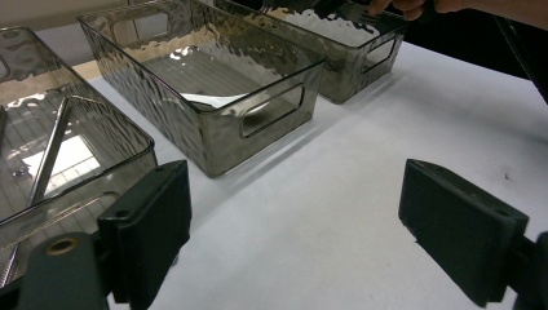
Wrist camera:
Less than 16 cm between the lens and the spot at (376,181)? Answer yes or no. No
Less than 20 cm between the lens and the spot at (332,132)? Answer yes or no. No
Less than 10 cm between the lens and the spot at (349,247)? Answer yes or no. No
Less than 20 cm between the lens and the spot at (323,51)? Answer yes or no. No
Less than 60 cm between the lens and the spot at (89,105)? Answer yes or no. Yes
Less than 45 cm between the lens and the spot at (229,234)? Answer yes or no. Yes
